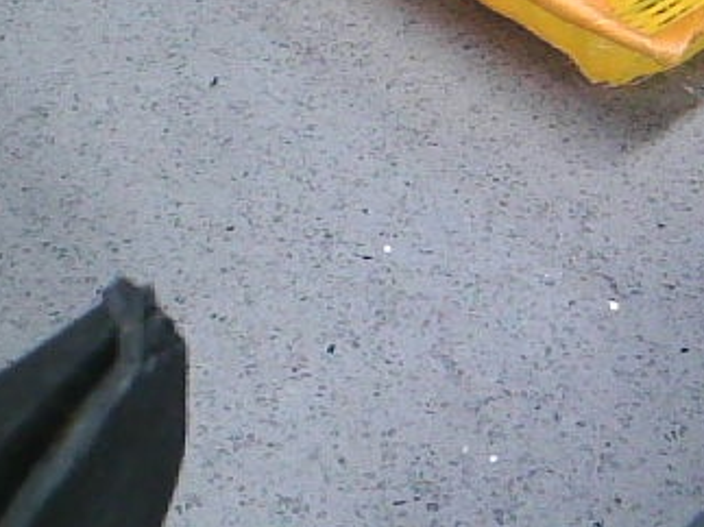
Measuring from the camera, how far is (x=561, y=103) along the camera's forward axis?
0.42 m

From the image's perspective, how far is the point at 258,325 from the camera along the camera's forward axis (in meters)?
0.36

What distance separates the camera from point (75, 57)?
0.44 m

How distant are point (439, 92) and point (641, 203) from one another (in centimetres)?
9.5

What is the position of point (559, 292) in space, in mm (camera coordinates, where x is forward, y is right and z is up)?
(364, 71, -10)

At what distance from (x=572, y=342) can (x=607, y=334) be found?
13mm

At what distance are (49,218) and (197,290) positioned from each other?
63mm

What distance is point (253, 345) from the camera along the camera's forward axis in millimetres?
354

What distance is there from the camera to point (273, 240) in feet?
1.25

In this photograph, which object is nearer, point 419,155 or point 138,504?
point 138,504

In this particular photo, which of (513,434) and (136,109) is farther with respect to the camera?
(136,109)

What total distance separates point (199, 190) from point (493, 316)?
118 mm

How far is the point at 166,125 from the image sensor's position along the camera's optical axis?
0.42 metres

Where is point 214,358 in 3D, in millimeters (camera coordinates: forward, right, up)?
(350, -42, -29)

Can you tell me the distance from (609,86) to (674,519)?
0.19 metres

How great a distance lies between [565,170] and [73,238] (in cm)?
17.8

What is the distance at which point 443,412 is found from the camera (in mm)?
336

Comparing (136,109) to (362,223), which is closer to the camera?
(362,223)

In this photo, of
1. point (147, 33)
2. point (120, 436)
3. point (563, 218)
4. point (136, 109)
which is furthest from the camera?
point (147, 33)

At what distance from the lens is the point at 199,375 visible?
346mm

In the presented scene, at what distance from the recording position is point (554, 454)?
32.7 centimetres

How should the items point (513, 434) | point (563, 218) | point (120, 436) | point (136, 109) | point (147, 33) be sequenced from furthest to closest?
1. point (147, 33)
2. point (136, 109)
3. point (563, 218)
4. point (513, 434)
5. point (120, 436)

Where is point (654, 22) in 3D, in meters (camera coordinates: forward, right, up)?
(0.448, 0.132, 0.104)
